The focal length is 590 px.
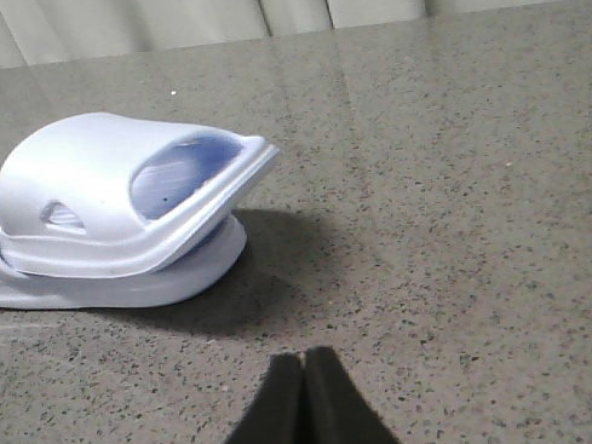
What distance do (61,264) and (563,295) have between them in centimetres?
23.5

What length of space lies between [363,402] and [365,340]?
0.176m

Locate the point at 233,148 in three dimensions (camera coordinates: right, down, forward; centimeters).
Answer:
(-3.1, -3.6, 29.0)

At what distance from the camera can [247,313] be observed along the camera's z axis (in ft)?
0.981

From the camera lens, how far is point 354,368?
0.253 metres

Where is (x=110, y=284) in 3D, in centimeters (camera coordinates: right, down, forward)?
(-9.6, 3.3, 31.0)

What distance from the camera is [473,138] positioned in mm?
375

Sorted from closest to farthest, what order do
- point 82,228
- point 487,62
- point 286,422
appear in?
point 286,422, point 82,228, point 487,62

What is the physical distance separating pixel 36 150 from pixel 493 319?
0.222 metres

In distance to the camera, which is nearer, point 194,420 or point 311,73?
point 194,420

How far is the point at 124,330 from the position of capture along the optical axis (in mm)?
314

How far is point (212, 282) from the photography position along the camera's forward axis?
1.035 feet

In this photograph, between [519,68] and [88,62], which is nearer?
[519,68]

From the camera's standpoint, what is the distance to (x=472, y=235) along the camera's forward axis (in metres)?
0.302

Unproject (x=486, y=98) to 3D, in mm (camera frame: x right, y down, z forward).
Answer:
(132, -86, 413)

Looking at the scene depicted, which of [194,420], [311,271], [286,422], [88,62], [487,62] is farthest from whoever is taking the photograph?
[88,62]

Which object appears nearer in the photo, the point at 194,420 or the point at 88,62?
the point at 194,420

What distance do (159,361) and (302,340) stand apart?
7.2 centimetres

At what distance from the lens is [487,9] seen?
55.6 centimetres

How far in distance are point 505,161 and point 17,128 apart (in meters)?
0.494

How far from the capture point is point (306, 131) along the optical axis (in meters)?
0.445

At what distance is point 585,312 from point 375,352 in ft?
0.288

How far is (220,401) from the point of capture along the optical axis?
0.258 m
